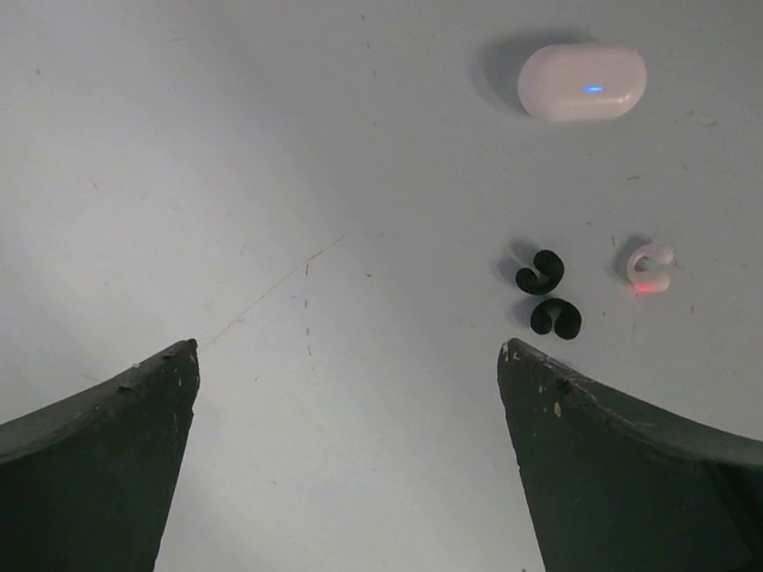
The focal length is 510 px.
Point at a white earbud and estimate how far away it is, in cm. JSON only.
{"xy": [647, 277], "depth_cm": 28.7}
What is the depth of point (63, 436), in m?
0.08
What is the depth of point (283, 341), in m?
0.29
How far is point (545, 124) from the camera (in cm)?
28.9
